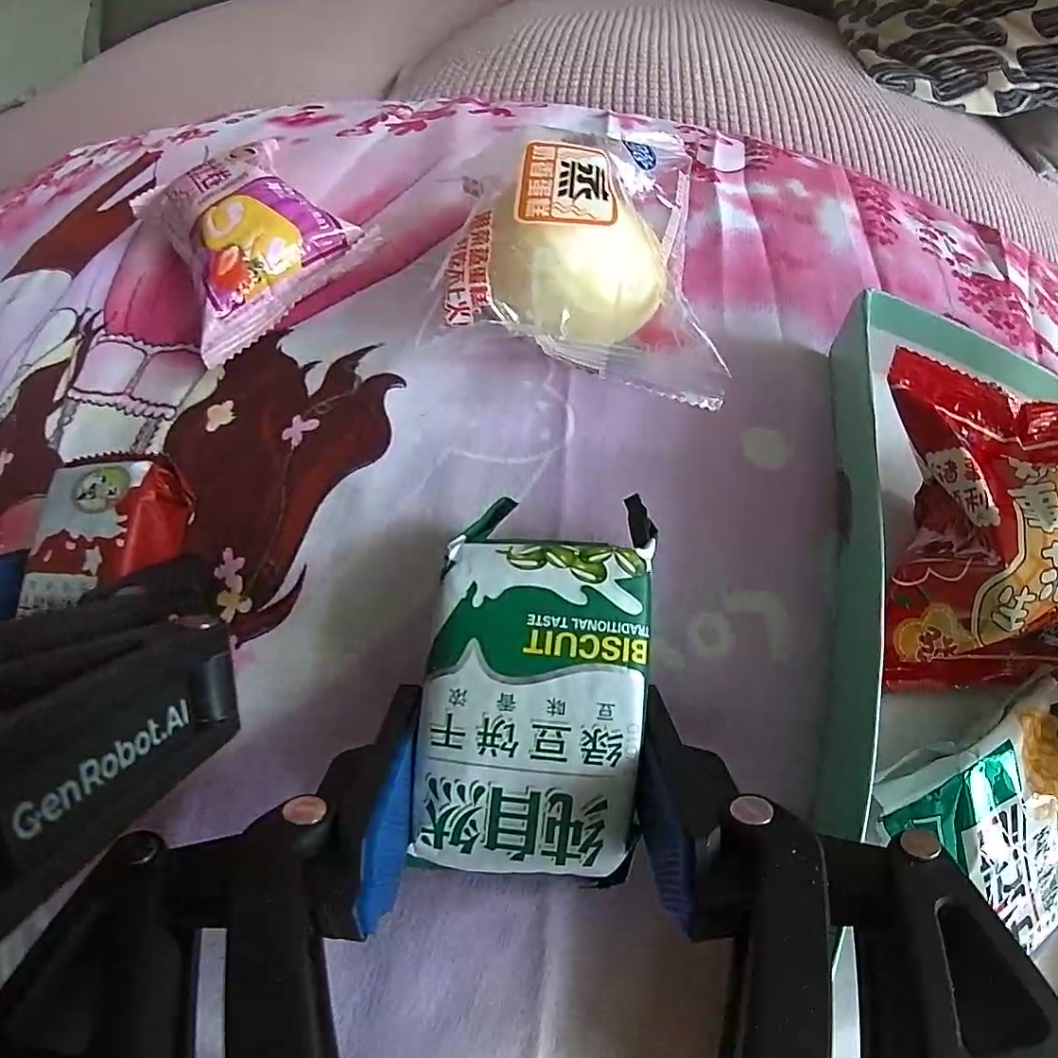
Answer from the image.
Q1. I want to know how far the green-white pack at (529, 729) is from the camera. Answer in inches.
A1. It's about 3.6 in away.

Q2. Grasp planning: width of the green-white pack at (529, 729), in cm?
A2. 3.7 cm wide.

